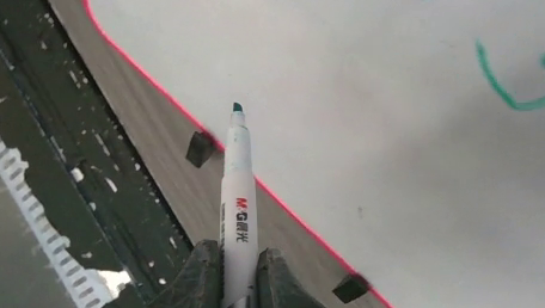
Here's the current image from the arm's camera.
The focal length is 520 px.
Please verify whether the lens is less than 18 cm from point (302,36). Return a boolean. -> false
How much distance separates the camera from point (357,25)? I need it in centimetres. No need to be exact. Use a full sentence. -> In camera coordinates, point (357,25) has a depth of 24 cm.
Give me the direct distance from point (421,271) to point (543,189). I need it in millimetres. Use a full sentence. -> From point (421,271) to point (543,189) it is 126 mm.
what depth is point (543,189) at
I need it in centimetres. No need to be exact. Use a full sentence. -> In camera coordinates, point (543,189) has a depth of 24 cm.
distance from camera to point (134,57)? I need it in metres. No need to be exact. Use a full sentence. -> From the lens, point (134,57) is about 0.40 m away.
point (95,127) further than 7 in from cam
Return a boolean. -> true
